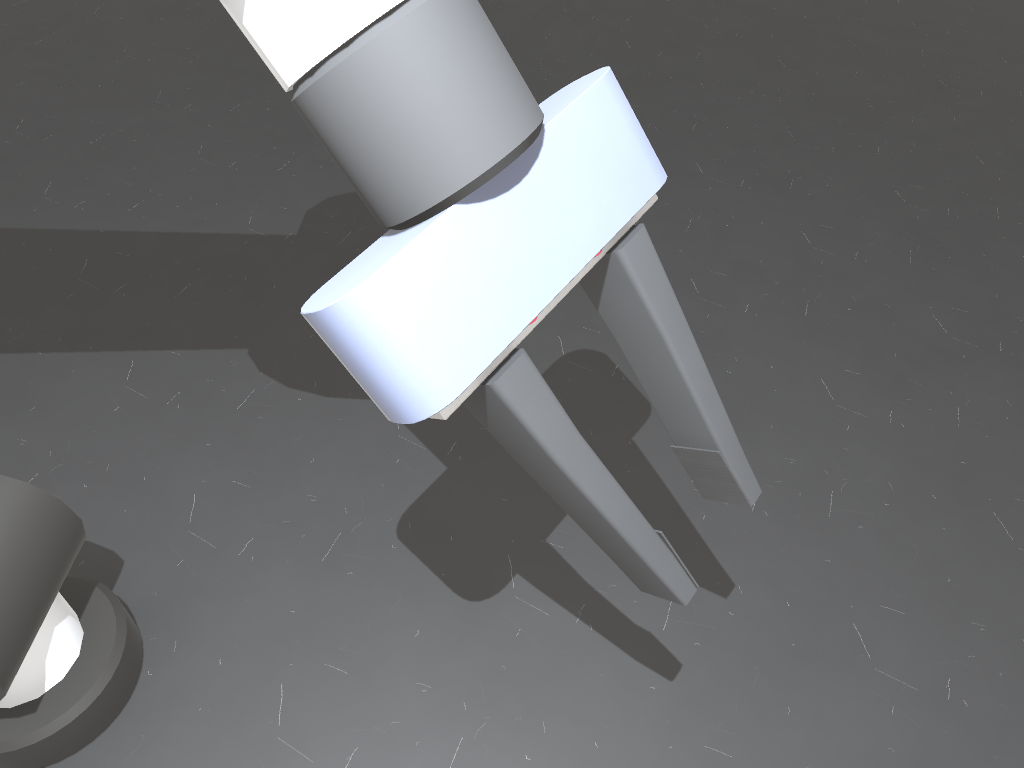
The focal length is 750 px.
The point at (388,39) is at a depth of 7.2 inches.
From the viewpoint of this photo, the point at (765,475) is 21.3 inches away.
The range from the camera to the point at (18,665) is 13.2 inches.
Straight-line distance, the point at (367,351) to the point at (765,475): 16.4 inches.
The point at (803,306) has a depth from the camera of 26.7 inches.
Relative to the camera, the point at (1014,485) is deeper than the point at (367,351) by 13.7 inches.
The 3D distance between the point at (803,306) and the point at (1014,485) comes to 8.7 inches.
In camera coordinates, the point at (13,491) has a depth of 13.7 inches.
